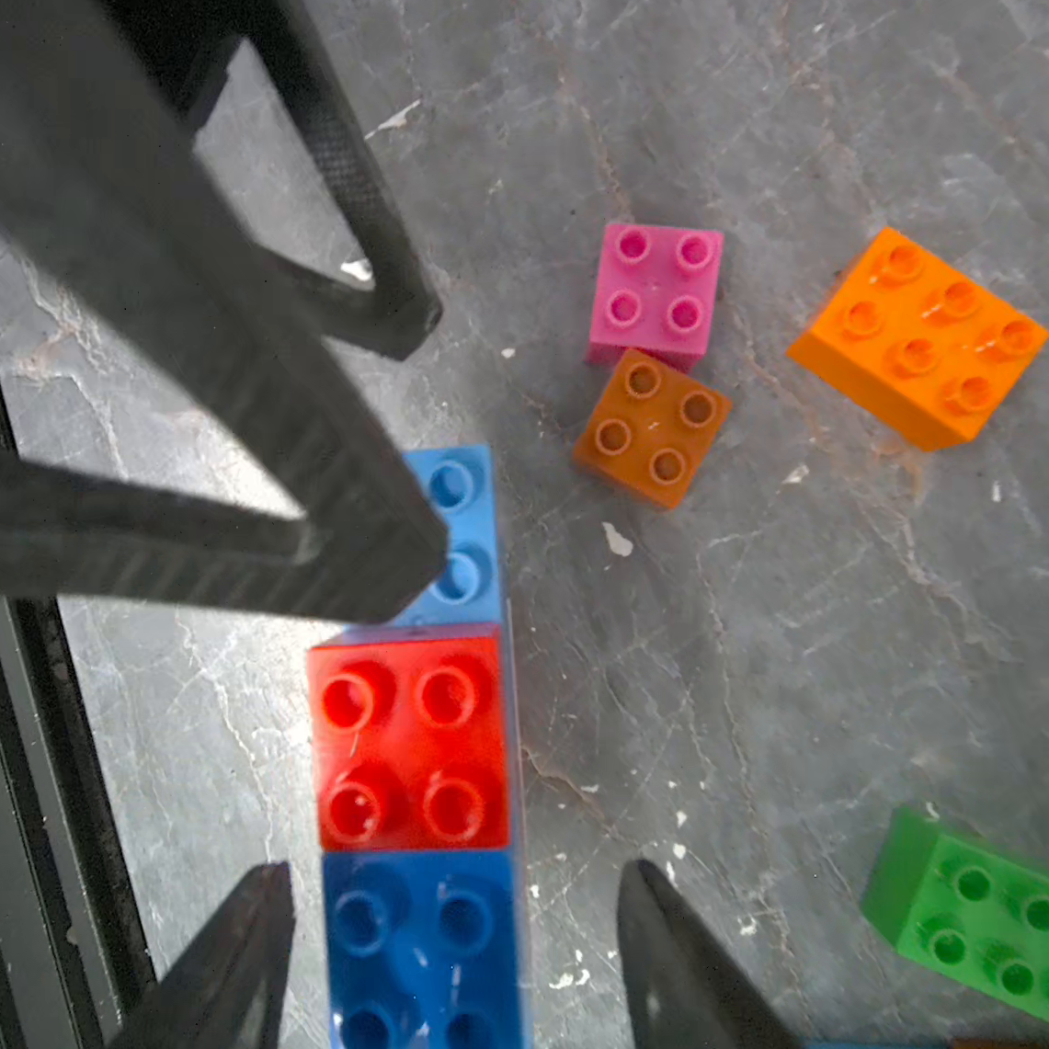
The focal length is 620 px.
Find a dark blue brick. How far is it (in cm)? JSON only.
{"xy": [424, 945], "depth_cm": 9.2}
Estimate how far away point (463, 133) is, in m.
0.198
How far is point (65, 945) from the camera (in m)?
0.214
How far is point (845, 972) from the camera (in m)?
0.179
